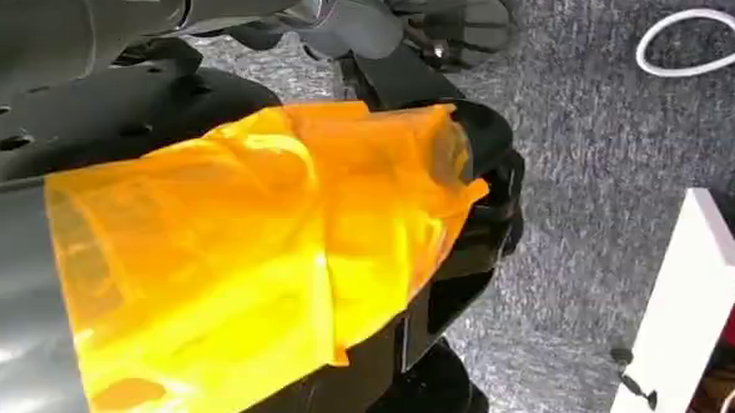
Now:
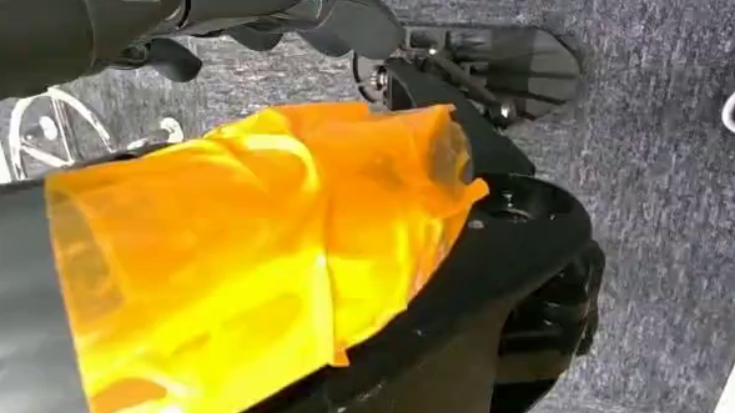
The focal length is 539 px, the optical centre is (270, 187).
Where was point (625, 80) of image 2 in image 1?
[551, 27]
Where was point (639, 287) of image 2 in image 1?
[570, 224]
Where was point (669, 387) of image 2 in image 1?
[599, 315]
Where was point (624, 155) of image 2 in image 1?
[552, 99]
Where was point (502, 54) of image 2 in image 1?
[437, 6]
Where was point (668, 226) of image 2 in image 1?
[593, 164]
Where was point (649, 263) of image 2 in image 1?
[578, 200]
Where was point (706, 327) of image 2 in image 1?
[629, 256]
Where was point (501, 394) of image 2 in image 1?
[438, 291]
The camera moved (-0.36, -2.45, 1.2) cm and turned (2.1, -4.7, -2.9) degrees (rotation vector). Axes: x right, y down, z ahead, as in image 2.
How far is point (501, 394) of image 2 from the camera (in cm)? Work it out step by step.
Match in image 1: (438, 291)
Lens distortion: small
With the camera's turn undone = (438, 291) rotated by (-2.1, 4.7, 2.9) degrees = (483, 325)
Parallax in y = 325 - 394 = -69 px
Pixels from centre = 325 - 187 = 138 px
Depth = (focal length × move down - pixels from centre × move ahead) / parallax = (539 × (-2.45) - 138 × 1.2) / (-69) = (-1320.55 - 165.6) / (-69) = -1486.15 / (-69) = 21.5 cm
